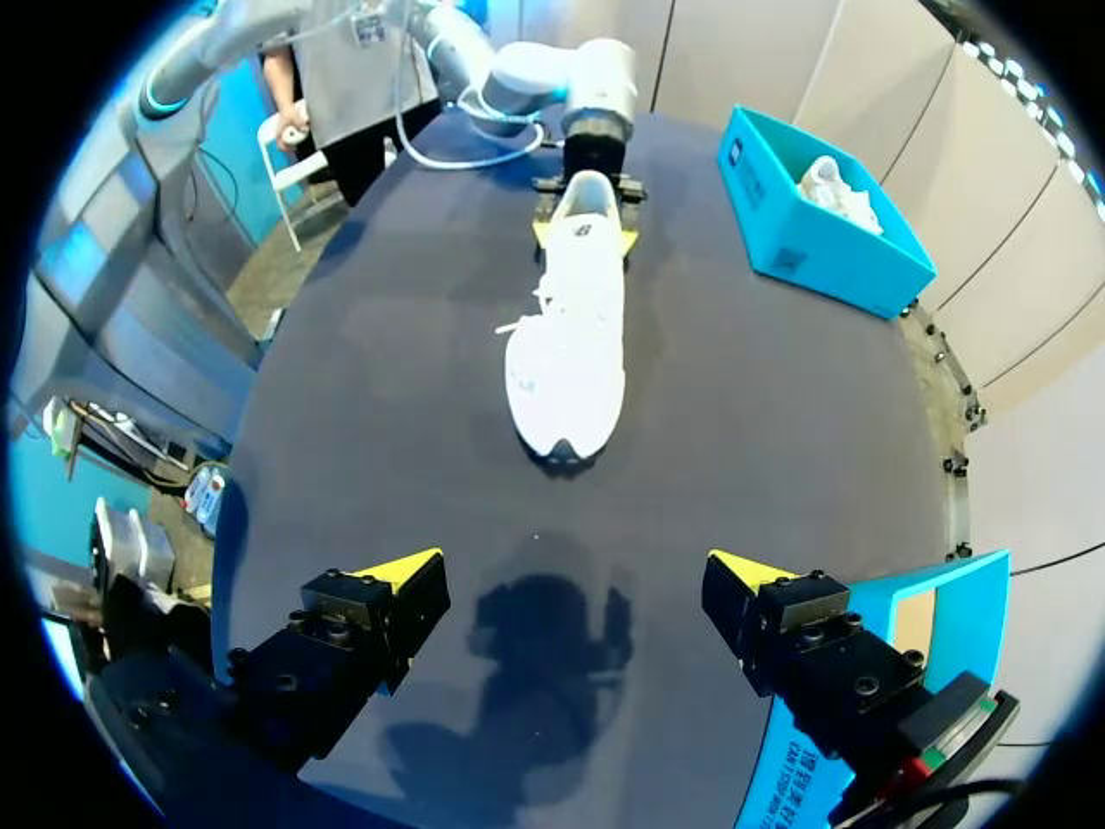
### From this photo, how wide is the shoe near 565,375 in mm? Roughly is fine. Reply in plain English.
84 mm wide.

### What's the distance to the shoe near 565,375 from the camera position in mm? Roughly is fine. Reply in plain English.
Approximately 268 mm.

